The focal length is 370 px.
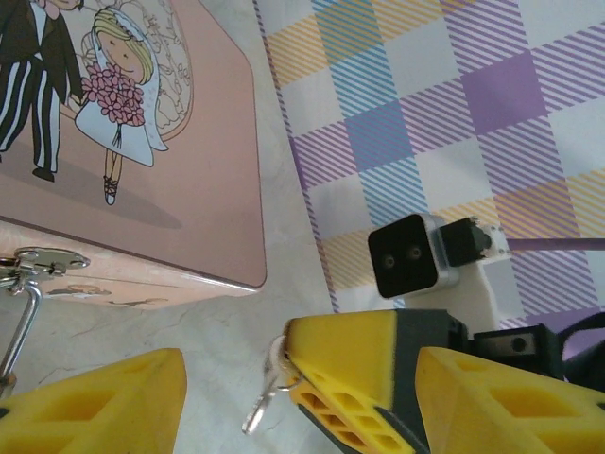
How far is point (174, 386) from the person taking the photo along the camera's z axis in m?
0.086

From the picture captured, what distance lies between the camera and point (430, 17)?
1.729 feet

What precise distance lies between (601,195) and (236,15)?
0.531 metres

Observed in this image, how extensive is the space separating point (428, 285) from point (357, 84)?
0.457 metres

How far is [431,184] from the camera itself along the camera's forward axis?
548 millimetres

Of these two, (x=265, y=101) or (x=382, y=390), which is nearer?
(x=382, y=390)

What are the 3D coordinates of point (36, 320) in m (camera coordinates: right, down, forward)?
(-0.128, 0.045, 0.180)

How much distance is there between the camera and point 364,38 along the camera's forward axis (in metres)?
0.564

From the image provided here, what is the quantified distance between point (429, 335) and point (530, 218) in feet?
1.489

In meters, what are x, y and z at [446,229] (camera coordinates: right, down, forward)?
(0.080, 0.001, 0.199)

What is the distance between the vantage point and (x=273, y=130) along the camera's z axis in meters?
0.510

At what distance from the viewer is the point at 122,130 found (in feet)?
0.479

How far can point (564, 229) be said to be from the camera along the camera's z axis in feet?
1.610

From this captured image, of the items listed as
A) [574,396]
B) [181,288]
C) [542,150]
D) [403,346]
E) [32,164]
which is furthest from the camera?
[542,150]

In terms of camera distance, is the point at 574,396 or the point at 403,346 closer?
the point at 574,396

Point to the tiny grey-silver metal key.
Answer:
(267, 390)

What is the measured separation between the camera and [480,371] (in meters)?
0.076
